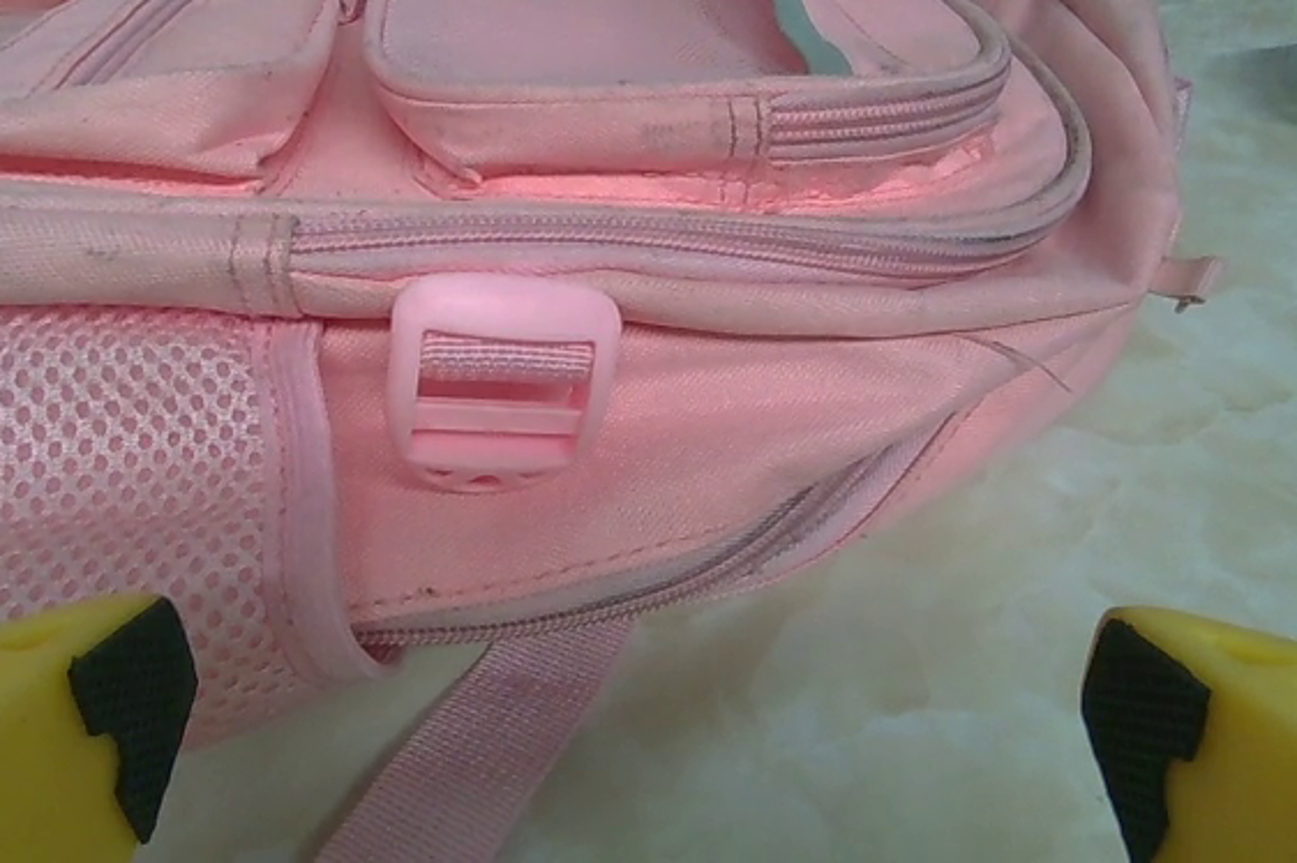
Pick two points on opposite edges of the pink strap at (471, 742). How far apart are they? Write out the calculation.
Actual size ≈ 2.6 cm
Endpoints: (427, 709), (536, 791)
Apparent size = √((536 - 427)² + (791 - 709)²) = 136 px
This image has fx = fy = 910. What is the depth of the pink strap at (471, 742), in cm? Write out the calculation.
Distance = focal length × actual size / apparent size = 910 × 2.6 / 136 = 17.4 cm
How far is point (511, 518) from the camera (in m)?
0.149
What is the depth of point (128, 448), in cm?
12.7
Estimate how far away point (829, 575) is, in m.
0.193
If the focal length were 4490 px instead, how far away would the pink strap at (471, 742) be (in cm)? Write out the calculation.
Distance = focal length × actual size / apparent size = 4490 × 2.6 / 136 = 85.8 cm
